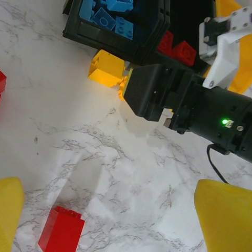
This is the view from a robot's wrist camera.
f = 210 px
the loose red lego at pixel (61,236) fingertip range - 14.7 centimetres
